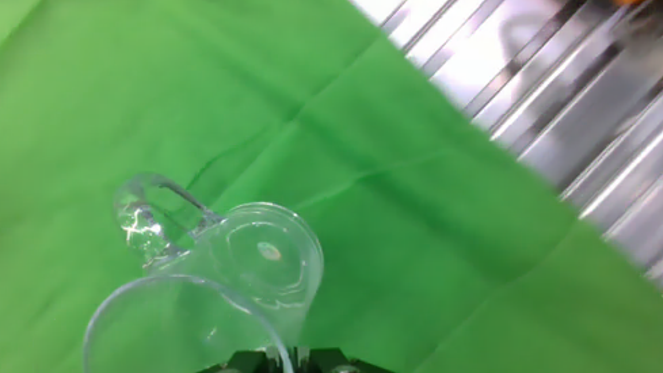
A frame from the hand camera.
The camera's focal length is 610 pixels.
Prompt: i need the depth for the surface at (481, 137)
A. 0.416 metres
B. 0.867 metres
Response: A. 0.416 metres

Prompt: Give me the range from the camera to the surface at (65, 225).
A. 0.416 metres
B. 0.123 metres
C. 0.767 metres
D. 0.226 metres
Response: A. 0.416 metres

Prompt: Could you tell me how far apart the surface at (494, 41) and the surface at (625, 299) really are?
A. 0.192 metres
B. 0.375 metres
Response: A. 0.192 metres

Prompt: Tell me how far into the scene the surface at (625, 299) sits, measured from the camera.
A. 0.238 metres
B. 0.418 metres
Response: B. 0.418 metres

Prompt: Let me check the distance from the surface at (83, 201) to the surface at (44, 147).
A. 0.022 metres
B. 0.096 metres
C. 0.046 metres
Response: C. 0.046 metres

